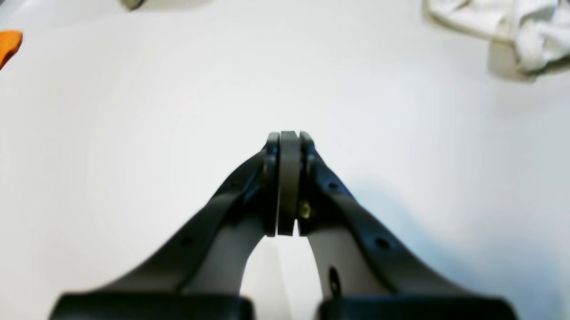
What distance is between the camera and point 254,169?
0.306 ft

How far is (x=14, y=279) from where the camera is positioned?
204mm

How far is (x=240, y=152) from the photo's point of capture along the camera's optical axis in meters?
0.249

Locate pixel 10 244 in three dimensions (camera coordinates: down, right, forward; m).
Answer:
(0.078, -0.267, 0.224)

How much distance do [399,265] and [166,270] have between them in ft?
0.176

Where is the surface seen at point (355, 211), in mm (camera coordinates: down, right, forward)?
(15, 20, 74)

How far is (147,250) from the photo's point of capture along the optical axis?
206 millimetres

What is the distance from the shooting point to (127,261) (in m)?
0.203

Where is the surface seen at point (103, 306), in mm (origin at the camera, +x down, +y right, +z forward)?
(23, -30, 39)

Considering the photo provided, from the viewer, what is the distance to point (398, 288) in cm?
5.1

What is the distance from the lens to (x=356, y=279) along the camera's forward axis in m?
0.064

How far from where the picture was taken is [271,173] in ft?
0.312

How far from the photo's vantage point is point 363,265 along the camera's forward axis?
0.060 m
